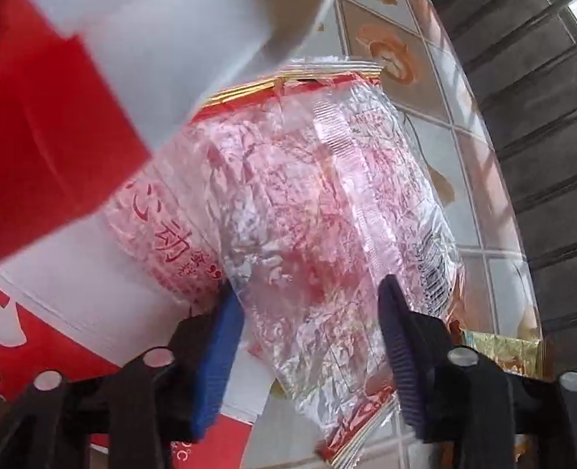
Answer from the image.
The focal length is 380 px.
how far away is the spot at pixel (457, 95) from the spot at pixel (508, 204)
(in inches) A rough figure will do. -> 4in
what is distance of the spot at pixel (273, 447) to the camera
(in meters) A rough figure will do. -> 0.12m
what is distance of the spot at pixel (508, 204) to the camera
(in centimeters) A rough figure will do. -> 26cm
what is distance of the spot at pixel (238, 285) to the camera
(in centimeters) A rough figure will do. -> 11cm
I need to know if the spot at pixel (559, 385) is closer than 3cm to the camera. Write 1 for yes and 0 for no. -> 0
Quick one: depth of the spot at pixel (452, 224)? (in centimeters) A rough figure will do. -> 21cm
